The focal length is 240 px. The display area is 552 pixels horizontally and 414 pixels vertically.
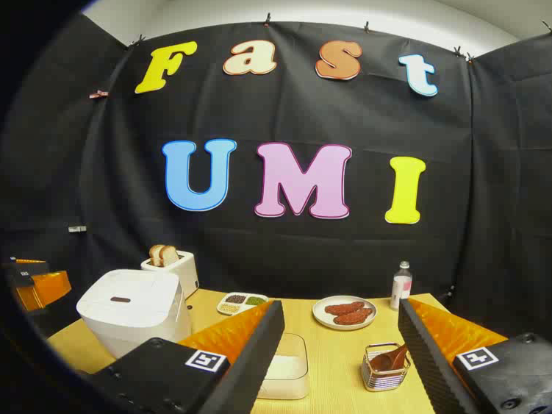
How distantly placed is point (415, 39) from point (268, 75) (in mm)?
886

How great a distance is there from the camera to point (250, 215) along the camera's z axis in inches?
35.94

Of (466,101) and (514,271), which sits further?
(466,101)

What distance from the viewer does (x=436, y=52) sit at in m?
0.800

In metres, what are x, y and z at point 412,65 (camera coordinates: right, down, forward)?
(0.613, -0.806, 0.819)

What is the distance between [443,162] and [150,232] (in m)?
1.326

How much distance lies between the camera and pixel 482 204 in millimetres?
746

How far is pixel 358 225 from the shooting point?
0.881 meters

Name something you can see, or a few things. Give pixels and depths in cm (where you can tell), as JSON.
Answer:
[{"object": "holder", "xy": [385, 369], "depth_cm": 31.1}, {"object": "cooker", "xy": [126, 310]}, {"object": "wooden table", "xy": [339, 413]}, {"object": "small bottle", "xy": [401, 285], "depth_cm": 62.5}]

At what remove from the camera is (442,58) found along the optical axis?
0.799 meters

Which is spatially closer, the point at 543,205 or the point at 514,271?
the point at 543,205

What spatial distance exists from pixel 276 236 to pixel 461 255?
2.836 feet

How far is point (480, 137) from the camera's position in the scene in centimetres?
76.1

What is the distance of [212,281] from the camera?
94.8cm

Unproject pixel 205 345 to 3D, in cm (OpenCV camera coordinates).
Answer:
(-3.9, 7.3, 9.1)

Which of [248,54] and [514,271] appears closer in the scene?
[514,271]

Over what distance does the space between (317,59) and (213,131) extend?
1.897ft

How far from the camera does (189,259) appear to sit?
80.0cm
